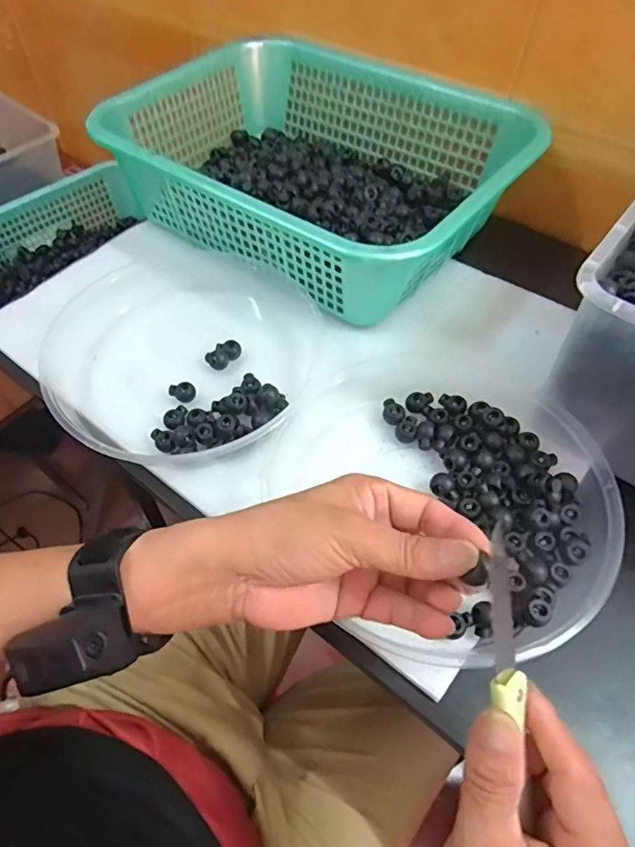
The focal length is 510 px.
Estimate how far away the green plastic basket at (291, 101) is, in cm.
51.9
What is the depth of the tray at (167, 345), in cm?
45.2
